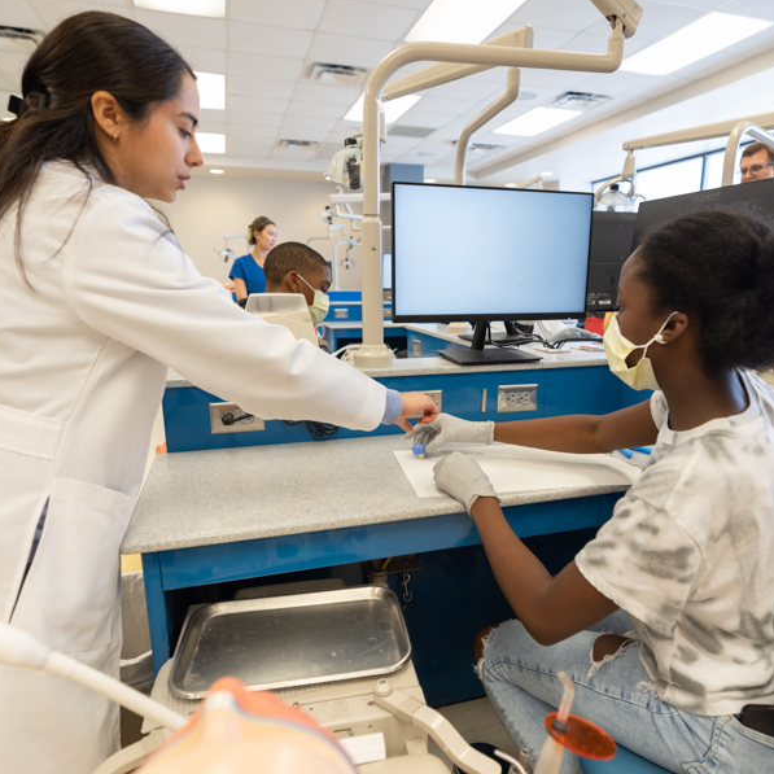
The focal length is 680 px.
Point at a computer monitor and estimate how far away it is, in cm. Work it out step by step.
Position in the image: (488, 258)
Edges: (394, 258), (589, 253)
Size in the image = √((589 - 394)² + (258 - 253)²) = 195 px
Physical size ≈ 46.0 cm
Depth = focal length × physical size / size in the image = 680 × 46.0 / 195 = 160.4 cm
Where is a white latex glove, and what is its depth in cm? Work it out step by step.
Position in the image: (453, 432)
Edges: (414, 434), (492, 429)
Size in the image = √((492 - 414)² + (434 - 429)²) = 78 px
Physical size ≈ 16.4 cm
Depth = focal length × physical size / size in the image = 680 × 16.4 / 78 = 143.0 cm
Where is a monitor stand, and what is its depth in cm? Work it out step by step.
Position in the image: (485, 351)
Edges: (440, 350), (539, 357)
Size in the image = √((539 - 440)² + (357 - 350)²) = 99 px
Physical size ≈ 24.2 cm
Depth = focal length × physical size / size in the image = 680 × 24.2 / 99 = 166.2 cm
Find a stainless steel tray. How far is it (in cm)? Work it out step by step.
Position in the image: (291, 639)
Edges: (174, 655), (405, 626)
Size in the image = √((405 - 174)² + (655 - 626)²) = 233 px
Physical size ≈ 38.0 cm
Depth = focal length × physical size / size in the image = 680 × 38.0 / 233 = 110.9 cm
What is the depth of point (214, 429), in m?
1.46
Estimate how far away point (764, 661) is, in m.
0.96
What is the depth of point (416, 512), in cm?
115.6
